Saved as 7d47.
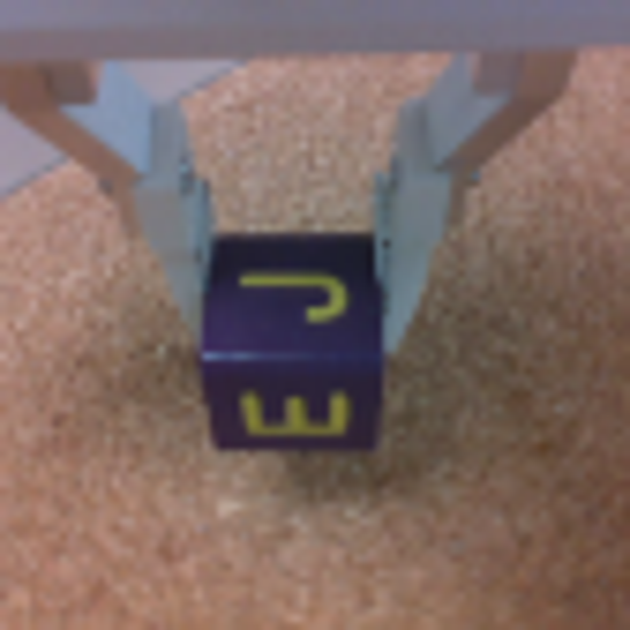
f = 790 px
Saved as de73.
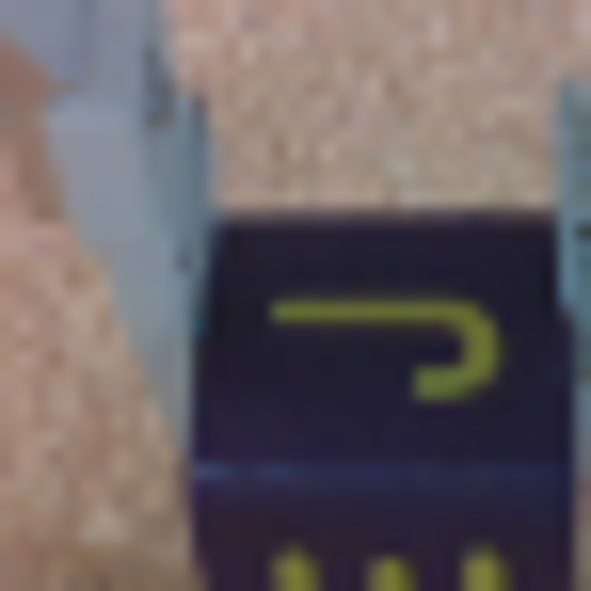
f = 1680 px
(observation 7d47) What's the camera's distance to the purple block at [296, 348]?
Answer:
6.1in
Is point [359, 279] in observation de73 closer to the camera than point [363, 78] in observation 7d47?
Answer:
Yes
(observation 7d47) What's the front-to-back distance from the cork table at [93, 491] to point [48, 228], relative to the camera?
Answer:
2.7in
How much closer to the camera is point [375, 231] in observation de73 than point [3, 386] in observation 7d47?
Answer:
3.0in
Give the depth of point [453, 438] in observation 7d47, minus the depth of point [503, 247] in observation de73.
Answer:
2.1in
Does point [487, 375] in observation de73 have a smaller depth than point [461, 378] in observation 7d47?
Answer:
Yes
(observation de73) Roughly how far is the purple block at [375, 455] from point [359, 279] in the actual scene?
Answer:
0.8in
